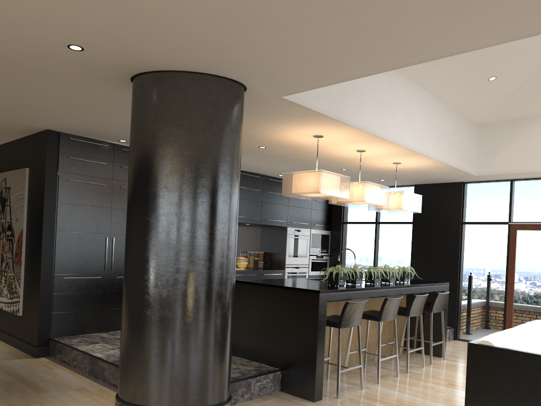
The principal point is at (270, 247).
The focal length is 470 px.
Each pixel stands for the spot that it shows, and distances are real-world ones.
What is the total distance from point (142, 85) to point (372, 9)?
1.86 metres

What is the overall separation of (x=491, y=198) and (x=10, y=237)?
736 cm

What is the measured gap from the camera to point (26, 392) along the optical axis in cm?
434

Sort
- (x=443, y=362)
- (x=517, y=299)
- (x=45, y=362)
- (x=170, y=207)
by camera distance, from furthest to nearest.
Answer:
(x=517, y=299), (x=443, y=362), (x=45, y=362), (x=170, y=207)

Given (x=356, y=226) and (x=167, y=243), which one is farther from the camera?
(x=356, y=226)

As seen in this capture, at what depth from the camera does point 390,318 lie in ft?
17.6

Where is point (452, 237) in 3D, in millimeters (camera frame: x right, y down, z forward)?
(3169, -185, 8121)

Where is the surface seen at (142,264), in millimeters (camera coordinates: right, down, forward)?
(-962, 123, 3515)

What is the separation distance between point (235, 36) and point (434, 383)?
428 centimetres

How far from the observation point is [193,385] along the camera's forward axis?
138 inches

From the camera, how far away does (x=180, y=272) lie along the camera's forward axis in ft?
11.4

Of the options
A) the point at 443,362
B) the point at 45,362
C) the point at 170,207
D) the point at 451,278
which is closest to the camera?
the point at 170,207

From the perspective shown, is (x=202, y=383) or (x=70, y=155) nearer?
(x=202, y=383)

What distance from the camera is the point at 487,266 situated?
25.6ft

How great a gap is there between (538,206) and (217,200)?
5958 millimetres

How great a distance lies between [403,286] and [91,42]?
4.25m

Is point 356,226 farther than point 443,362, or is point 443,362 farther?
point 356,226

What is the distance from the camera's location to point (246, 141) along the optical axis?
5745 mm

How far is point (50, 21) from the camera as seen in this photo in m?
2.77

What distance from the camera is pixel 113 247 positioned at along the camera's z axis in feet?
20.3

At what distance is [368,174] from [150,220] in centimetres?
501

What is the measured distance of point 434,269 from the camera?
8.33 m

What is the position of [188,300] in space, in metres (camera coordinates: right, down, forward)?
(-0.61, 0.39, 3.49)
